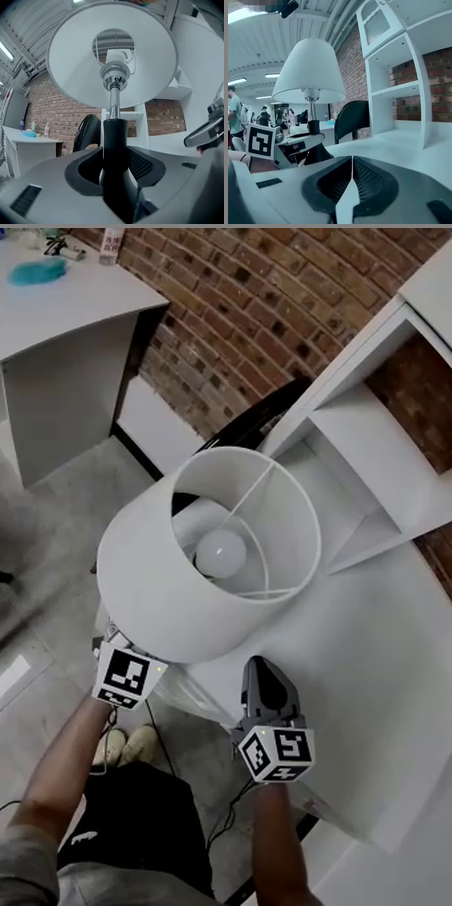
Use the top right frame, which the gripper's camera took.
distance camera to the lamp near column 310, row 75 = 15.4 cm
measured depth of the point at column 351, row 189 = 13.4 cm
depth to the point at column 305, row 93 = 23.3 cm
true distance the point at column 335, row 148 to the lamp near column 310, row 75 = 30.7 cm
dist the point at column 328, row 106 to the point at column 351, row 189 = 237.0 cm
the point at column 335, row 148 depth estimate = 34.2 cm
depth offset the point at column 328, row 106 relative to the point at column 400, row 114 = 193.3 cm
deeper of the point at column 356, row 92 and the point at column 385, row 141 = The point at column 356, row 92
